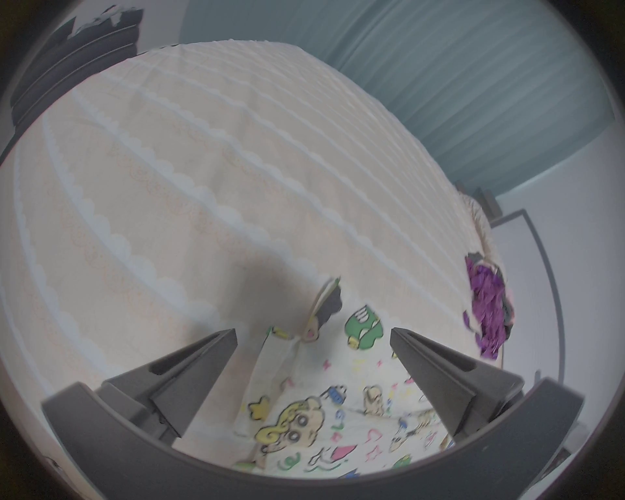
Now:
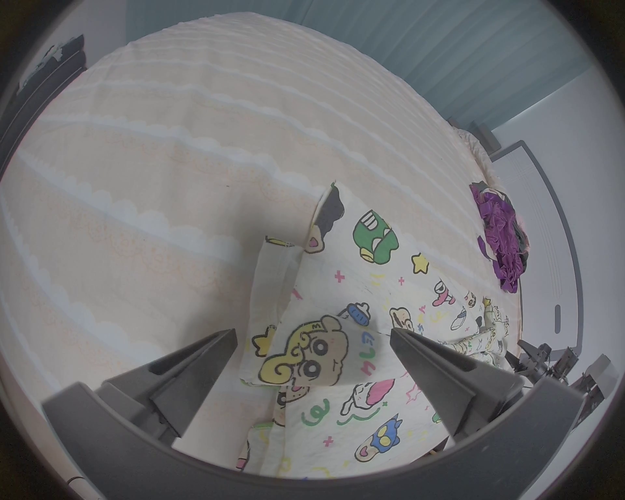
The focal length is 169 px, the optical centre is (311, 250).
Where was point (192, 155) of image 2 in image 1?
[215, 226]
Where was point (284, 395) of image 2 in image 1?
[267, 446]
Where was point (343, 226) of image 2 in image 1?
[338, 318]
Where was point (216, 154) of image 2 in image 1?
[237, 230]
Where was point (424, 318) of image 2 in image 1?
[394, 393]
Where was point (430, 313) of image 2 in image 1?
[401, 389]
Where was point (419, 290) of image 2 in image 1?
[394, 370]
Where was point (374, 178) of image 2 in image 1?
[374, 264]
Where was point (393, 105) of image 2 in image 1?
[406, 175]
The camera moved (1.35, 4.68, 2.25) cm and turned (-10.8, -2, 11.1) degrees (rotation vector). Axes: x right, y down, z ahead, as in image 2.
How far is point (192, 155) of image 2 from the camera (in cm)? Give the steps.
In image 1: (215, 226)
Lens distortion: too large to triangulate
Estimated depth ≈ 10.6 cm
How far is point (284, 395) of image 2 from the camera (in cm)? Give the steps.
In image 1: (267, 446)
Lens distortion: too large to triangulate
Estimated depth ≈ 8.7 cm
